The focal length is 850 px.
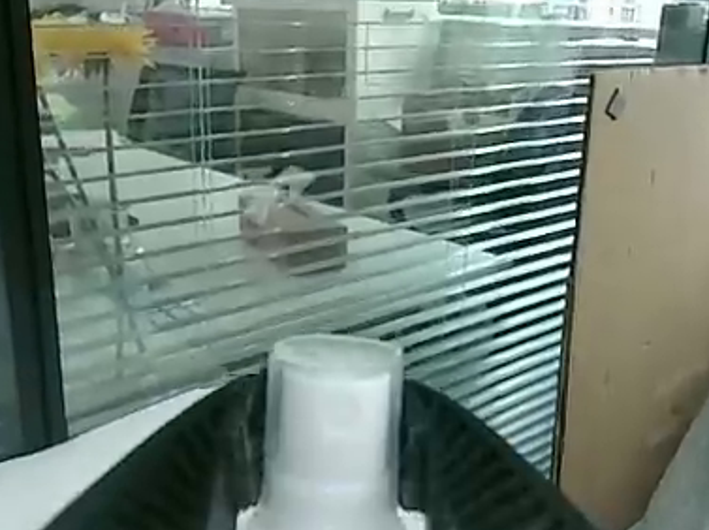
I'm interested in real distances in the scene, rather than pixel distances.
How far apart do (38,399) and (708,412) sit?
0.46 m

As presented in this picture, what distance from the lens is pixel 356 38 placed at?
741 mm

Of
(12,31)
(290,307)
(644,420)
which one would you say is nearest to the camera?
(12,31)

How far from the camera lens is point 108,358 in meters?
0.67

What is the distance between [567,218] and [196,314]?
1.558 feet

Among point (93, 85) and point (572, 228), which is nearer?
point (93, 85)

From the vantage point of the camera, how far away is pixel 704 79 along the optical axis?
101.2 centimetres

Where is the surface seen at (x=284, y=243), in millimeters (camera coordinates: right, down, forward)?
(-62, -19, 754)

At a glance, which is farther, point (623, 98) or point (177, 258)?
point (623, 98)

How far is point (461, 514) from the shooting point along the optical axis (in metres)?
0.10

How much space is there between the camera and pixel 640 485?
116.5 cm

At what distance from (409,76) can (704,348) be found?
2.134 ft

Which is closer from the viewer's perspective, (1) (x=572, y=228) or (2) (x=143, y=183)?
(2) (x=143, y=183)

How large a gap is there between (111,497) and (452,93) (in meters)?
0.76

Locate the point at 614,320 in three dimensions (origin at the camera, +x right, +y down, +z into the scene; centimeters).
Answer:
(31.6, 6.8, 102.8)

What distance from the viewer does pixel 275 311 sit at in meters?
0.76

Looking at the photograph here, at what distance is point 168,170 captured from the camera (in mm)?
667

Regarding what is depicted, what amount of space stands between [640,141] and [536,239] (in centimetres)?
16.1

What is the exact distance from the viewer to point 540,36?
2.881ft

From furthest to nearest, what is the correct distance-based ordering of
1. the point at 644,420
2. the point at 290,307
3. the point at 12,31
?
the point at 644,420 > the point at 290,307 > the point at 12,31

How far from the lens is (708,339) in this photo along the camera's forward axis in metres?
1.17

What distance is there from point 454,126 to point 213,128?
266 millimetres

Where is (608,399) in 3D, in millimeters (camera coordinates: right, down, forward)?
(324, 171, 1075)
